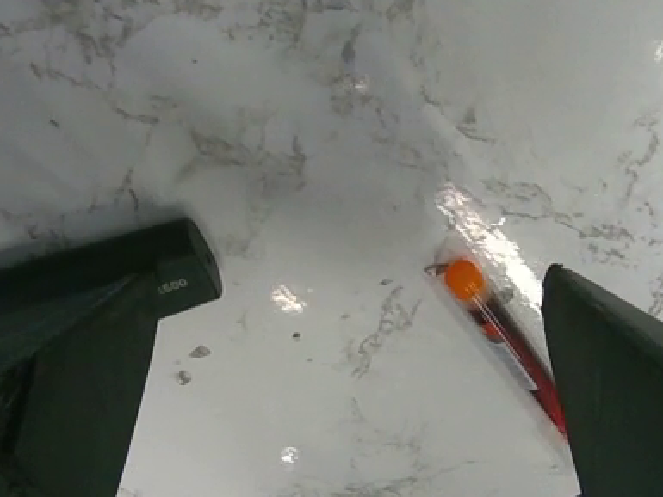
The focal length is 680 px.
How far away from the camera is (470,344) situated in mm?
208

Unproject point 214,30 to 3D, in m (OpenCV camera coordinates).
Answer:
(-0.023, -0.043, 0.129)

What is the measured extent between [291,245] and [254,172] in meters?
0.025

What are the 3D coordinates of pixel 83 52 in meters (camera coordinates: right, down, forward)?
(-0.048, -0.038, 0.129)

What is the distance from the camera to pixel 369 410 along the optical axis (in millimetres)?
225

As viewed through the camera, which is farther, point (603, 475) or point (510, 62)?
point (510, 62)

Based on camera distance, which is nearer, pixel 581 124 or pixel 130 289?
pixel 130 289

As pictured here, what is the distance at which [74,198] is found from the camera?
0.153 meters

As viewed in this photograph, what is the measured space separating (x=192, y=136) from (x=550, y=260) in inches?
4.07

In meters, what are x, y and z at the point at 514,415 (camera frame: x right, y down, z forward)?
(0.064, 0.058, 0.239)

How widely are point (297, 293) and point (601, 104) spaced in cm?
9.0

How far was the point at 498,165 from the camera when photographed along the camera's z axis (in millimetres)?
162

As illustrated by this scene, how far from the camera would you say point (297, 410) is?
21.9cm

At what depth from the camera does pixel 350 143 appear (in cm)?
15.2

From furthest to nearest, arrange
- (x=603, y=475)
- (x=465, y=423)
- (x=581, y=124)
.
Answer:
(x=465, y=423)
(x=581, y=124)
(x=603, y=475)

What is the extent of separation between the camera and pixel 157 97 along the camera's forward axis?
0.452 feet

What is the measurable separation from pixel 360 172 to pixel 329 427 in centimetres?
10.5

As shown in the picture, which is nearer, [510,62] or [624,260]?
[510,62]

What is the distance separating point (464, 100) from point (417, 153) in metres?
0.017

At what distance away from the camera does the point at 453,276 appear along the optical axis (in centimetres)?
18.0

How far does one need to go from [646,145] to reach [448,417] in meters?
0.116

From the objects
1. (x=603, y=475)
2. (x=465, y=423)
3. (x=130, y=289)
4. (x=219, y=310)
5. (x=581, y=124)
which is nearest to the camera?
(x=603, y=475)

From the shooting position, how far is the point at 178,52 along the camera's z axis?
0.132 meters
